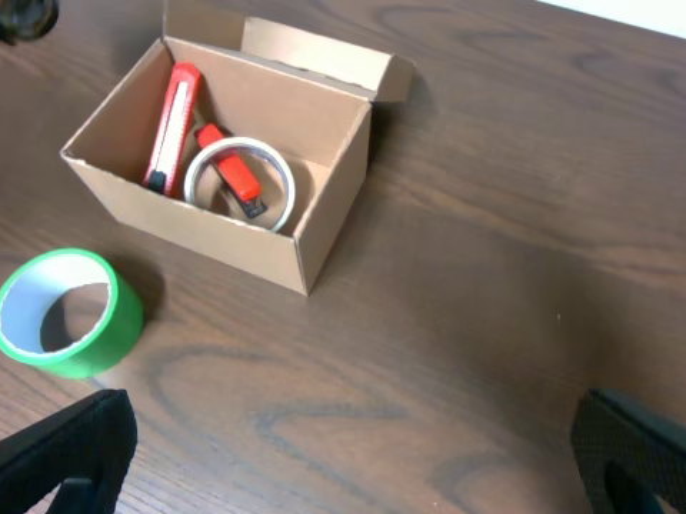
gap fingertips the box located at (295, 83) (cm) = 33.4
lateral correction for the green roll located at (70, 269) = left
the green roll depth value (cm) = 36.9
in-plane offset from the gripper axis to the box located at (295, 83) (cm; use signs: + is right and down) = [-4.7, -4.2]
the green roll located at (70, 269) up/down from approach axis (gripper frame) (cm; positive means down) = 9.2
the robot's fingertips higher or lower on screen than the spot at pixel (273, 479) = higher
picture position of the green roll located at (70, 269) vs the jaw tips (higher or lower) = higher
